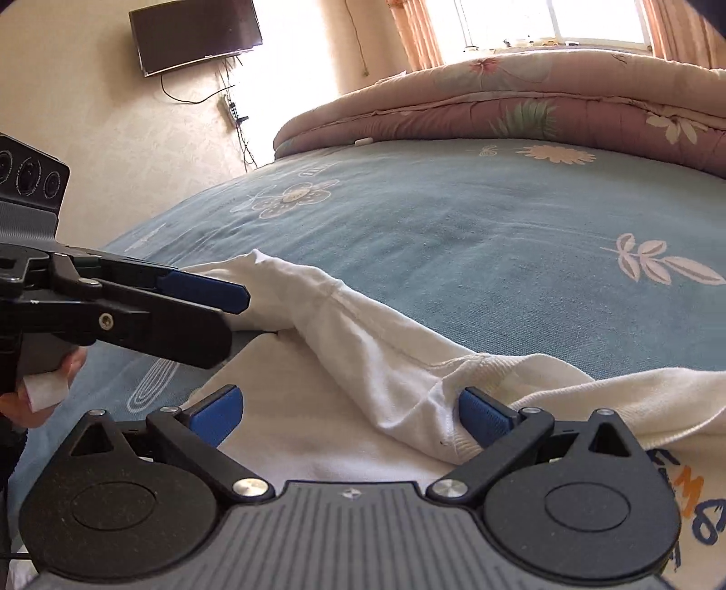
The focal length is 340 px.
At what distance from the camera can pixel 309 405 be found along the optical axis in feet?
0.586

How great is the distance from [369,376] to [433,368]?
3.2 centimetres

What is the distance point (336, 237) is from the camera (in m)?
0.362

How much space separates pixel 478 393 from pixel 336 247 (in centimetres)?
24.9

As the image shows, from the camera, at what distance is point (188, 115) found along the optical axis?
141.4cm

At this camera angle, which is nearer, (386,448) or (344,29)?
(386,448)

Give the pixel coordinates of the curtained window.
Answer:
(553, 22)

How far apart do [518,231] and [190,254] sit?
44.5 cm

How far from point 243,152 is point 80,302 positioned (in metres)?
1.933

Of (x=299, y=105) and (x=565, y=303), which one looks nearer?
(x=565, y=303)

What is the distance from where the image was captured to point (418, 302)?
0.776 feet

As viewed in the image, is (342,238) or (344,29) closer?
(342,238)

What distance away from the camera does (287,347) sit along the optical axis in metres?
0.213

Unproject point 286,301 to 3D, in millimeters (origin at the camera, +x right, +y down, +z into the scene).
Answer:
(-42, -7, 213)

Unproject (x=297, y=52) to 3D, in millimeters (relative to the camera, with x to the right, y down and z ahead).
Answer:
(-354, -1676, 1691)

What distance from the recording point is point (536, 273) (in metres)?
0.228

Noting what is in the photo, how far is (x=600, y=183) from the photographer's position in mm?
340

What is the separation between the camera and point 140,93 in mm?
1180
